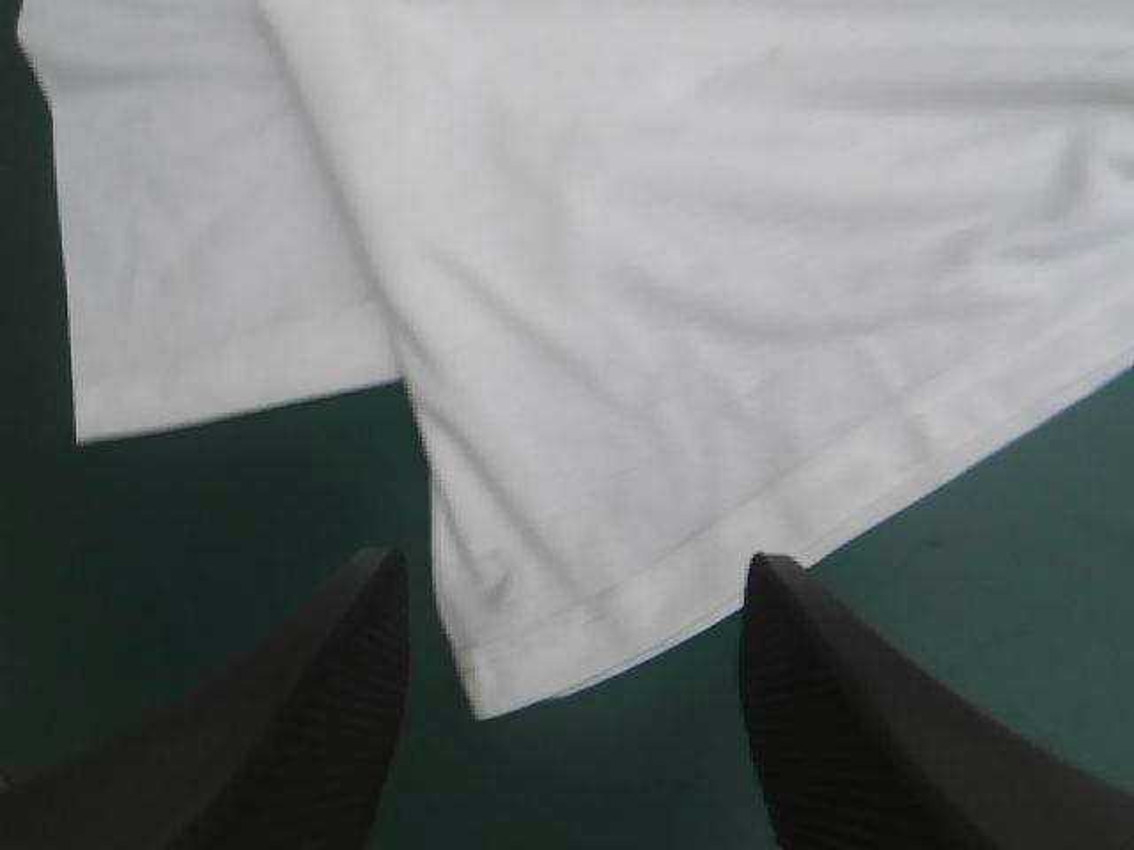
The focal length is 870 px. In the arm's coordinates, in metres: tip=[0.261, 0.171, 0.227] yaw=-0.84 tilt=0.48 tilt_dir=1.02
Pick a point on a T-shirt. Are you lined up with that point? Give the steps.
T-shirt: at (711, 266)
Spot straight below the gripper: (635, 536)
Error right in the image ≈ 0.022 m
Error up in the image ≈ 0.084 m
Image right, in the arm's axes = (cos(yaw), sin(yaw)) = (cos(-0.84), sin(-0.84)) = (0.667, -0.745)
Image up, in the arm's axes = (-sin(yaw), cos(yaw)) = (0.745, 0.667)
Move = error right × image right + error up × image up = 0.022 × (0.667, -0.745) + 0.084 × (0.745, 0.667) = (0.077, 0.040) m
New position = tip + move = (0.261, 0.171) + (0.077, 0.040) = (0.338, 0.211) m
Length of the move = √(0.077² + 0.040²) = 0.087 m
Lined up (within 0.02 m)? 0.087 ≥ 0.02, so no
